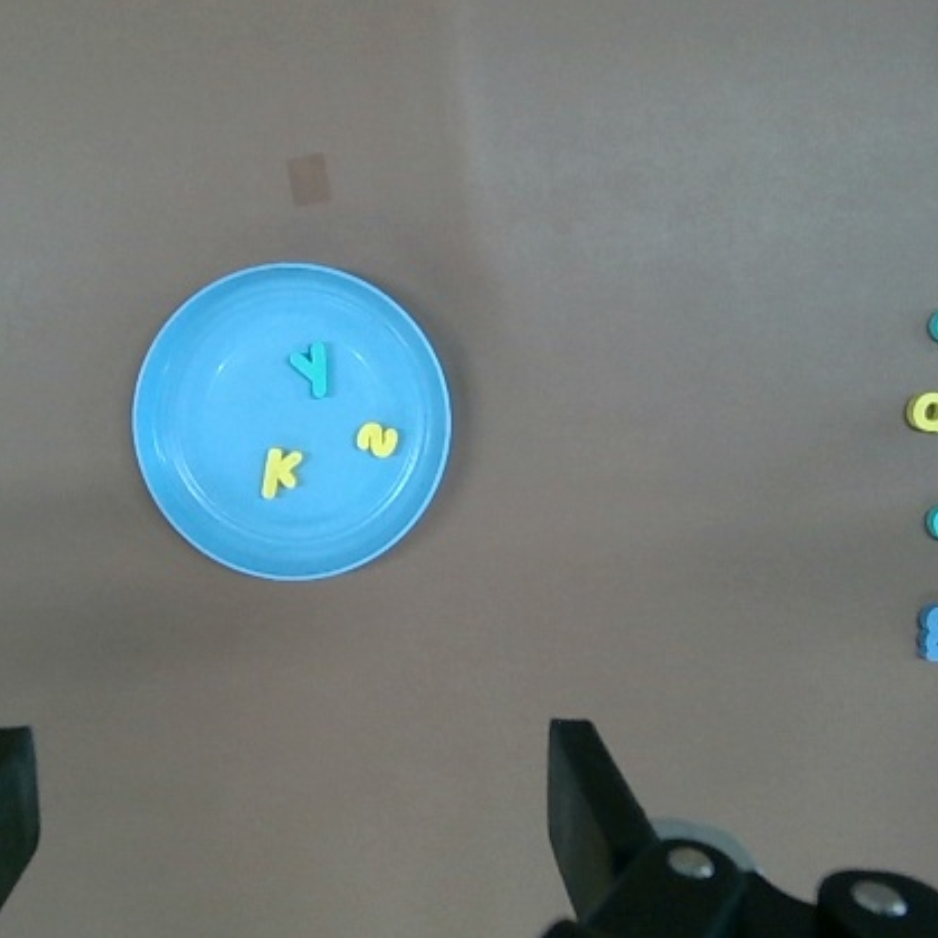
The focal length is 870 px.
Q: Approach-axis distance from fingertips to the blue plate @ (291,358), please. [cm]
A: 39.2 centimeters
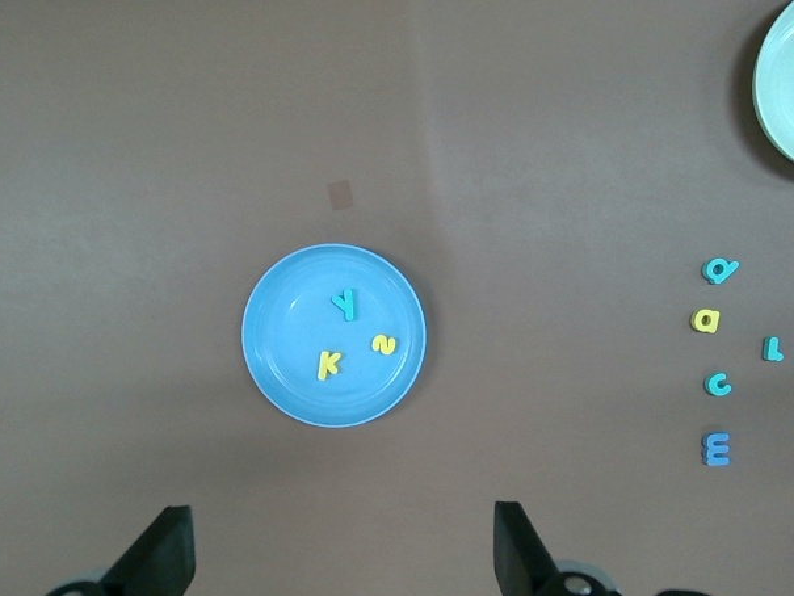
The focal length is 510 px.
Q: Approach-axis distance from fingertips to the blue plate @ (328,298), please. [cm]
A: 40.2 centimeters
